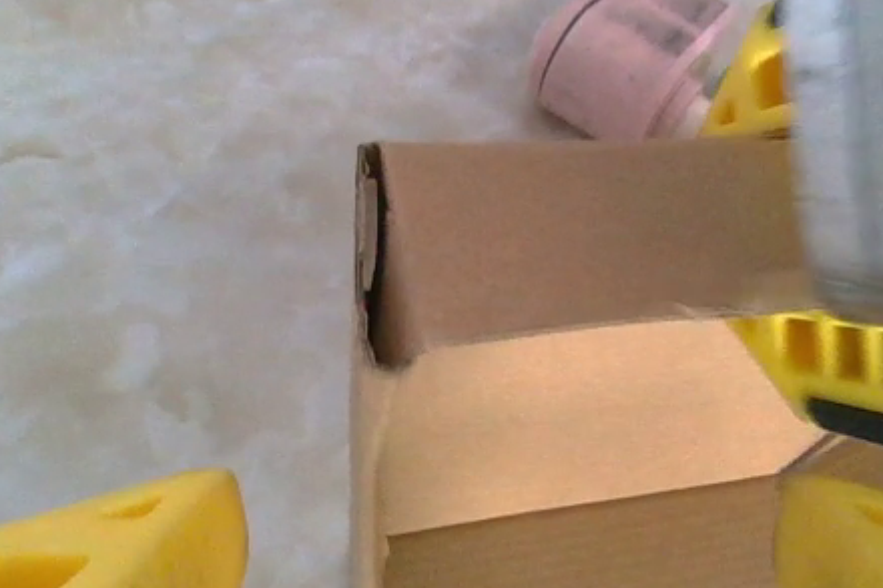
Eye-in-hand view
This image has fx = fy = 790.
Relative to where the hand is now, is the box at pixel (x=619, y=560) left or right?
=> right
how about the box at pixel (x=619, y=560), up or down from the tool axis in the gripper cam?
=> down
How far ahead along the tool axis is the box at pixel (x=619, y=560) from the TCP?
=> 11.0 cm
